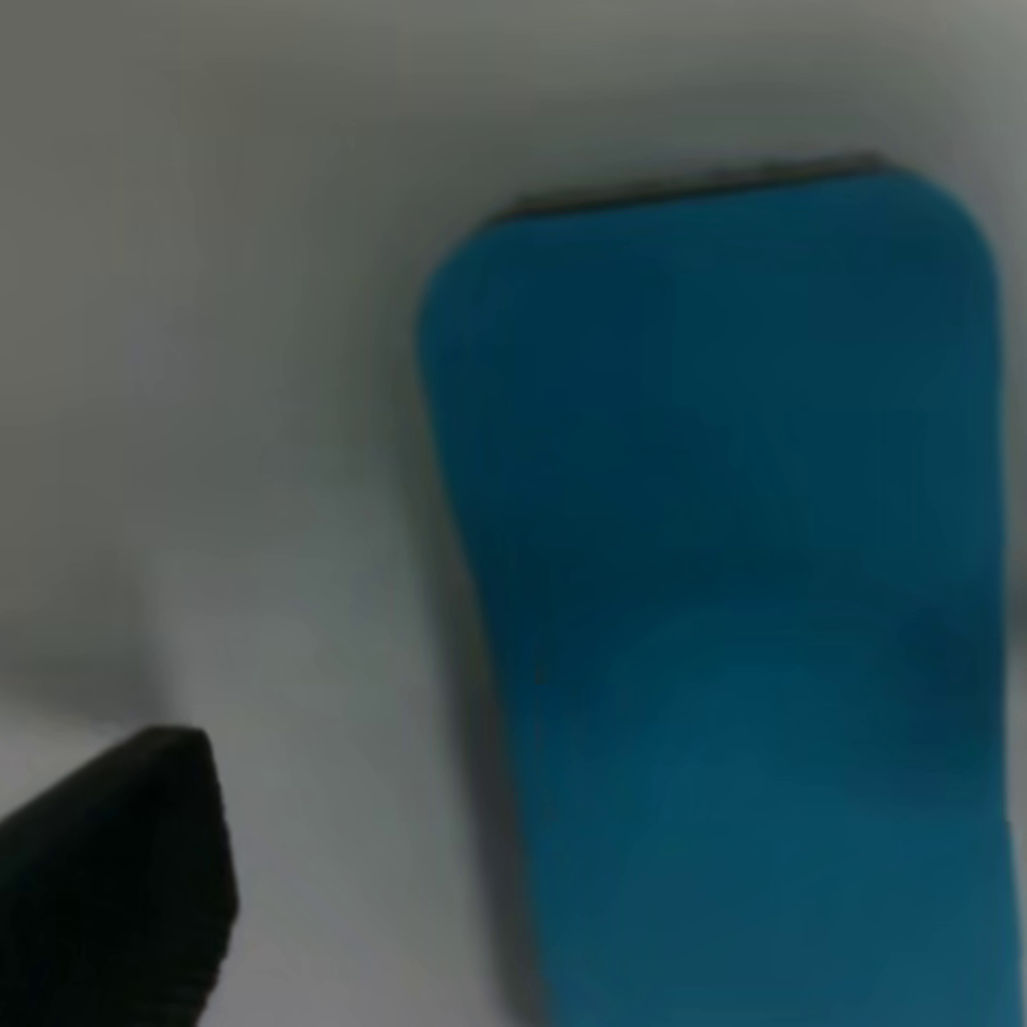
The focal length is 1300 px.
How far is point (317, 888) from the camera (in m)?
0.124
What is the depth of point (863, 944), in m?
0.125
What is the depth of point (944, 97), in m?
0.099
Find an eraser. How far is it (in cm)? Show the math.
Pixel: (724, 602)
Edges: (478, 606), (1001, 589)
Size in the image = √((1001 − 478)² + (606 − 589)²) = 523 px
True size ≈ 4.5 cm
Distance = focal length × true size ÷ size in the image = 1300 × 4.5 ÷ 523 = 11.2 cm
